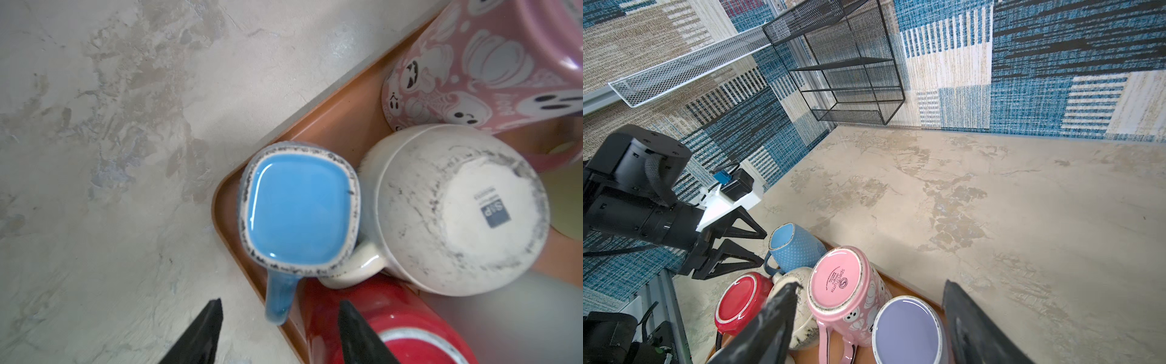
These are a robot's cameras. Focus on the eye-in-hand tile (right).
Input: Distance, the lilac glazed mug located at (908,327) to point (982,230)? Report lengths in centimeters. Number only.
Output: 21.3
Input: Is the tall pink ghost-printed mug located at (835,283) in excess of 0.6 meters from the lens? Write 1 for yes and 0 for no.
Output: 0
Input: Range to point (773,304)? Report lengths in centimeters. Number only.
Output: 7.7
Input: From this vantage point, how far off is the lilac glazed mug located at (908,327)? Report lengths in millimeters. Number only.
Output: 216
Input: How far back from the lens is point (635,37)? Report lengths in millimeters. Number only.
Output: 486
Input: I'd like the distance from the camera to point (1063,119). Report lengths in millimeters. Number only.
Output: 438
